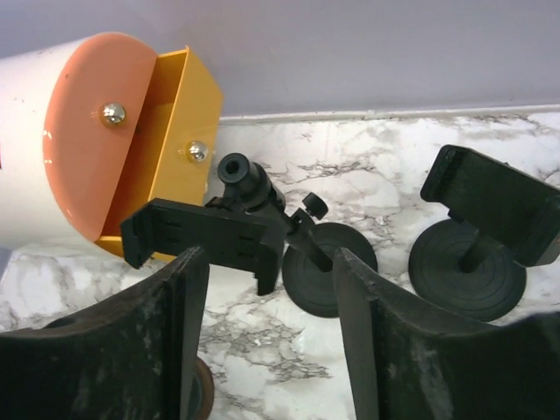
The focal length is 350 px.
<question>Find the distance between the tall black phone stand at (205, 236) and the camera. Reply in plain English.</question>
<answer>In camera coordinates, the tall black phone stand at (205, 236) has a depth of 16.2cm.</answer>
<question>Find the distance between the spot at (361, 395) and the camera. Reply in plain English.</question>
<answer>In camera coordinates, the spot at (361, 395) has a depth of 9.7cm.</answer>
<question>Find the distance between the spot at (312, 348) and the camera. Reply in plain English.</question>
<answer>In camera coordinates, the spot at (312, 348) has a depth of 38.7cm.</answer>
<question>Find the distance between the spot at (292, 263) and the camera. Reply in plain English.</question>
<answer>In camera coordinates, the spot at (292, 263) has a depth of 41.3cm.</answer>
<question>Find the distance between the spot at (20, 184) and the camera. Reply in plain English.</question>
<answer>In camera coordinates, the spot at (20, 184) has a depth of 28.2cm.</answer>
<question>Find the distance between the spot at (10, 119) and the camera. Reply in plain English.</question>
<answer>In camera coordinates, the spot at (10, 119) has a depth of 28.5cm.</answer>
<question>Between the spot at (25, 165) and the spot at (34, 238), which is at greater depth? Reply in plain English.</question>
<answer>In this photo, of the spot at (25, 165) and the spot at (34, 238), the more distant one is the spot at (34, 238).</answer>
